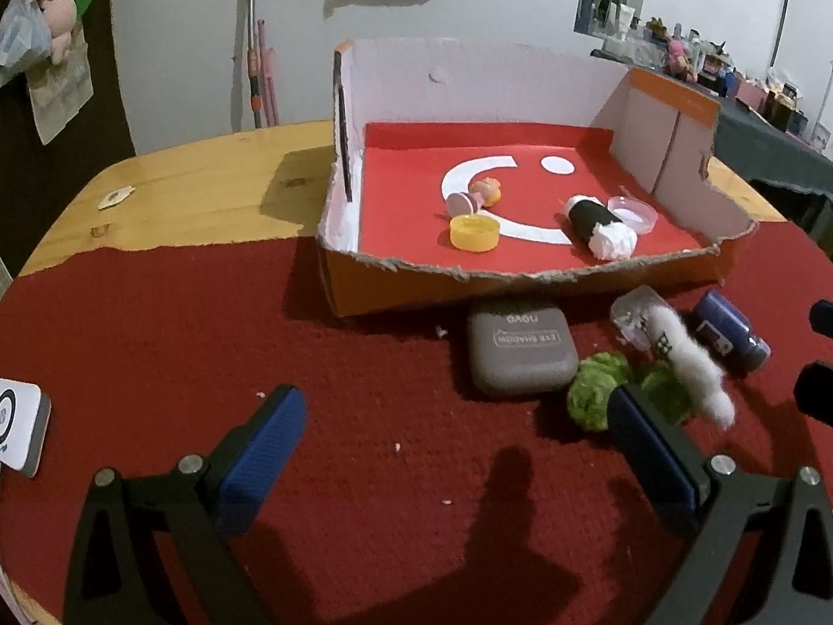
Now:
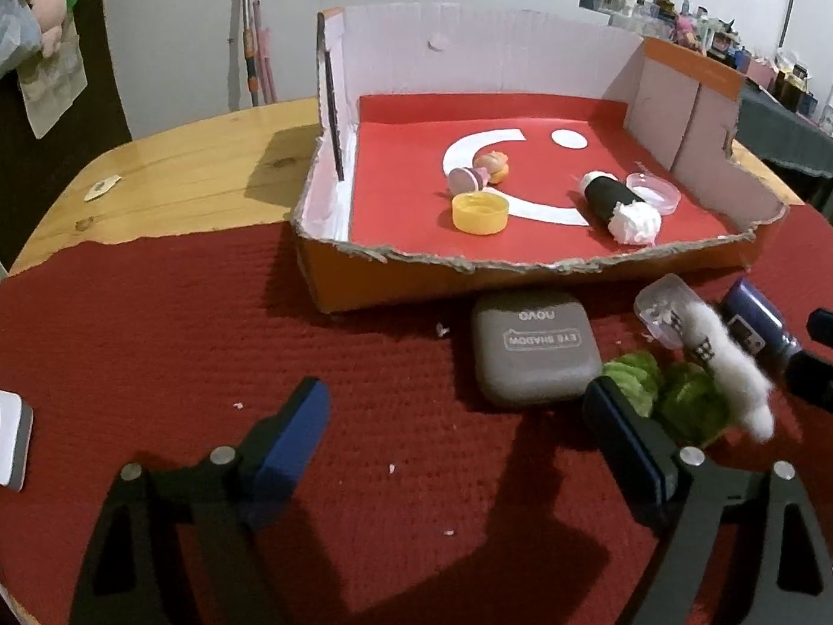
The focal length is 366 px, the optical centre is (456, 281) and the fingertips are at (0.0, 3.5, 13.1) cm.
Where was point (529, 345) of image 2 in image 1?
[515, 343]
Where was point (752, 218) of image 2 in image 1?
[720, 235]
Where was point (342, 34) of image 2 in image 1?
[351, 66]
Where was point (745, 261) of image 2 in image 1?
[719, 275]
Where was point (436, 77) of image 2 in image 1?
[436, 107]
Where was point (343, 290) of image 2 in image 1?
[357, 296]
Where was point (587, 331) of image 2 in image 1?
[566, 333]
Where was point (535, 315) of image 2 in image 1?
[521, 318]
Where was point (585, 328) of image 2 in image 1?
[564, 330]
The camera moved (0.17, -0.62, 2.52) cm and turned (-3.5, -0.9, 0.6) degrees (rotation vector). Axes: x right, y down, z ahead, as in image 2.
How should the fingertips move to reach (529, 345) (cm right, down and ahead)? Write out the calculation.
Same point in image 1: (515, 343)
Lens distortion: small
Corrected for the turn = (515, 343) rotated by (3.5, 0.9, -0.6) degrees = (521, 320)
Parallax in y = 320 − 345 = -25 px
Pixels from centre = 320 − 281 = 39 px
Depth = (focal length × move down − pixels from centre × move ahead) ÷ parallax = (366 × (-0.62) − 39 × 2.52) ÷ (-25) = (-226.92 − 98.28) ÷ (-25) = -325.2 ÷ (-25) = 13.0 cm
Right of the camera = (x − centre x) × depth ÷ focal length = (529 − 456) × 13.0 ÷ 366 = 2.6 cm
Down from the camera = (y − centre y) × depth ÷ focal length = (345 − 281) × 13.0 ÷ 366 = 2.3 cm
Offset = (right, down, depth) − fingertips = (2.6, 2.3, 13.0) − (0.0, 3.5, 13.1) = (2.6, -1.2, -0.1) cm
Between the fingers? maybe
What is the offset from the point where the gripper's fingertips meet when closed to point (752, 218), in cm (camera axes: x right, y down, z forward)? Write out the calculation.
Same point in image 1: (720, 235)
Lens distortion: too large to triangulate
Estimated depth ≈ 19.1 cm
Right of the camera ≈ 20.7 cm
Down from the camera ≈ -4.4 cm
Offset = (right, down, depth) − fingertips = (20.7, -4.4, 19.1) − (0.0, 3.5, 13.1) = (20.7, -7.9, 6.0) cm
Between the fingers? no
